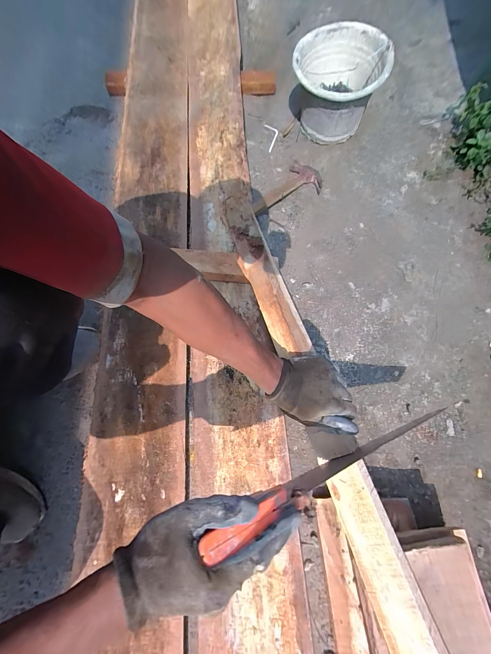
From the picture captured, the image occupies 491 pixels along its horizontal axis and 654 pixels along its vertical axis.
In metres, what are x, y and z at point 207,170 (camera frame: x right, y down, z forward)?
(-0.101, -0.423, 0.716)

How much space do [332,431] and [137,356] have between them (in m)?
0.402

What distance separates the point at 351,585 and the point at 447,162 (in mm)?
972

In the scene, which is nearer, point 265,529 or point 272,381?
point 265,529

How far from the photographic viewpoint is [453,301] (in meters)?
0.606

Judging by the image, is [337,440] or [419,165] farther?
[419,165]

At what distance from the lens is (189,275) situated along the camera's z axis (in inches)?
11.31

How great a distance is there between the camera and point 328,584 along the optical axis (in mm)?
448

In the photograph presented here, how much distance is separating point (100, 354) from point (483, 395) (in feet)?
2.591

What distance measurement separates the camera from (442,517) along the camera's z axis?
0.484 m

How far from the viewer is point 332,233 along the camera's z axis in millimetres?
697

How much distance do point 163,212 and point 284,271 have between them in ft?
1.128

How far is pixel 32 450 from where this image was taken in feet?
1.665

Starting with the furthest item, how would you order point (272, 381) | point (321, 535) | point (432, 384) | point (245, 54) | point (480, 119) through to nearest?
1. point (245, 54)
2. point (480, 119)
3. point (432, 384)
4. point (321, 535)
5. point (272, 381)

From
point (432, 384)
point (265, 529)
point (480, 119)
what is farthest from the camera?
point (480, 119)

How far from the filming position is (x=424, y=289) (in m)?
0.622

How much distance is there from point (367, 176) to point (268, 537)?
2.768ft

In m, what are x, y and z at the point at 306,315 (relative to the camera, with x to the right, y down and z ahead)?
(0.145, -0.028, 0.631)

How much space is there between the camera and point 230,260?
588 mm

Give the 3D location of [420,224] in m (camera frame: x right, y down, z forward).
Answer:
(0.453, -0.266, 0.688)

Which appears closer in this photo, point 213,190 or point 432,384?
point 432,384

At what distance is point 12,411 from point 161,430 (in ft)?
0.929

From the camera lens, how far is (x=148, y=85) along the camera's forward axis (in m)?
0.796
